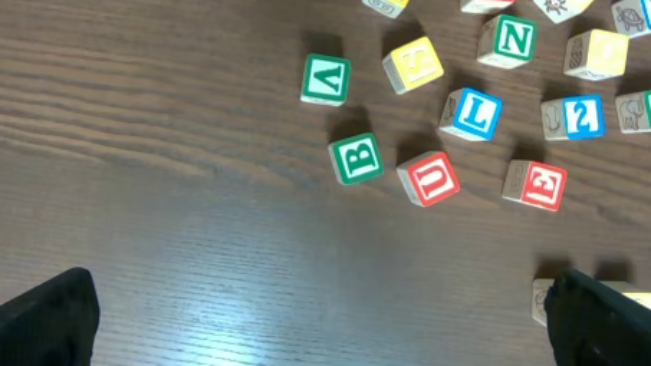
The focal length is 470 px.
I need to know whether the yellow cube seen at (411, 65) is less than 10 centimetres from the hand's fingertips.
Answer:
No.
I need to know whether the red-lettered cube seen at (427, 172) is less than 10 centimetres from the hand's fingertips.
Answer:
No.
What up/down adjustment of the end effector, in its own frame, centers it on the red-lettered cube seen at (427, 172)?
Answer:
9.6 centimetres down.
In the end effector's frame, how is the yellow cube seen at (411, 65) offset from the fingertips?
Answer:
6.5 centimetres right, 3.0 centimetres down, 24.3 centimetres forward.
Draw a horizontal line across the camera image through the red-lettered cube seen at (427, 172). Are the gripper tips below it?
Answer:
Yes.
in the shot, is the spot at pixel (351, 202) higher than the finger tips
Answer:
Yes.
